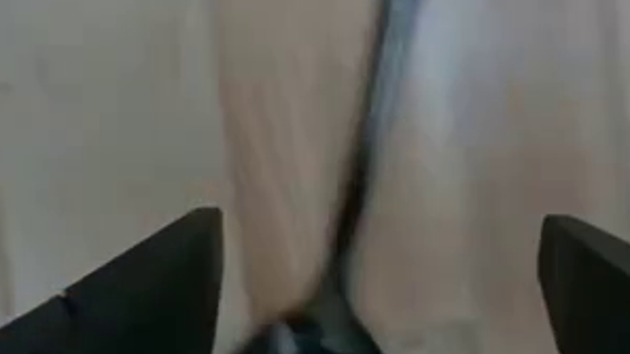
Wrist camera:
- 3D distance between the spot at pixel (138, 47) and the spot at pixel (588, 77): 8.9cm.
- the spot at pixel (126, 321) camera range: 7.0cm.
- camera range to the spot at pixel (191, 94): 13.3cm.
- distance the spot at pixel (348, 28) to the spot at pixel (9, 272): 8.1cm.
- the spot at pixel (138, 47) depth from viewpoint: 13.2cm.
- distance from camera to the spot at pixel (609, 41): 13.5cm.
